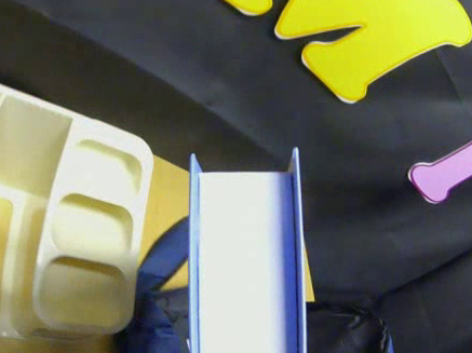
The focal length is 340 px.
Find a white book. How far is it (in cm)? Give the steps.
Position in the image: (244, 203)
Edge pixels: (191, 344), (305, 344)
Span in the image = 305 - 191 = 114 px
True span ~ 3.8 cm
Depth = focal length * true span / span in the image = 340 * 3.8 / 114 = 11.3 cm
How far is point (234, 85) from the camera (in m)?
0.474
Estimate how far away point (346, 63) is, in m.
0.444
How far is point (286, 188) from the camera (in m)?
0.120
